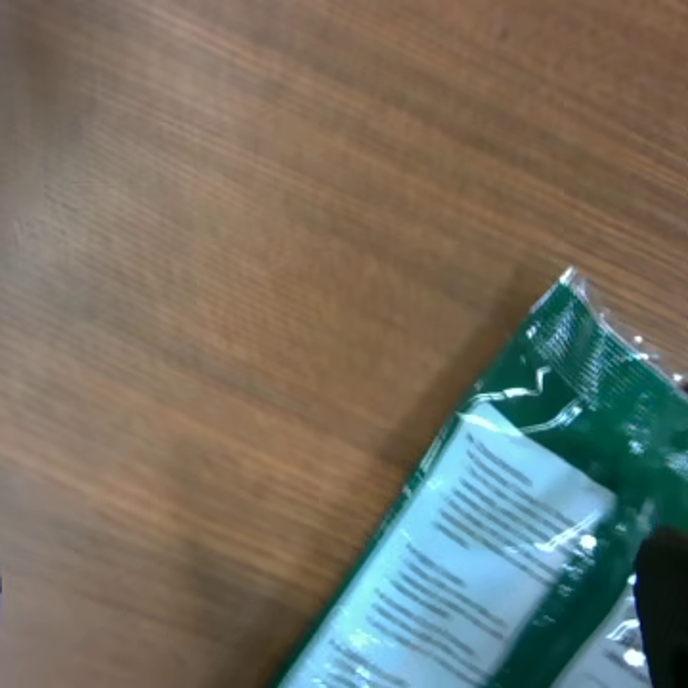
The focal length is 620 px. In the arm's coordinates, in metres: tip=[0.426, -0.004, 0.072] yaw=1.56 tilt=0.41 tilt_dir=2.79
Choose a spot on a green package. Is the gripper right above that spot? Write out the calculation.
Green package: pixel (580, 455)
Going straight down, the gripper lands at: (274, 443)
Gap right in the image ≈ 0.089 m
Gap up in the image ≈ -0.003 m
Image right, in the arm's axes = (cos(yaw), sin(yaw)) = (cos(1.56), sin(1.56)) = (0.011, 1.000)
Image up, in the arm's axes = (-sin(yaw), cos(yaw)) = (-1.000, 0.011)
Move = gap right * image right + gap up * image up = 0.089 * (0.011, 1.000) + (-0.003) * (-1.000, 0.011) = (0.004, 0.089) m
Goal = tip + move = (0.426, -0.004) + (0.004, 0.089) = (0.430, 0.085) m
Length of the move = sqrt(0.004^2 + 0.089^2) = 0.089 m
Lined up (within 0.02 m)? 0.089 >= 0.02, so no
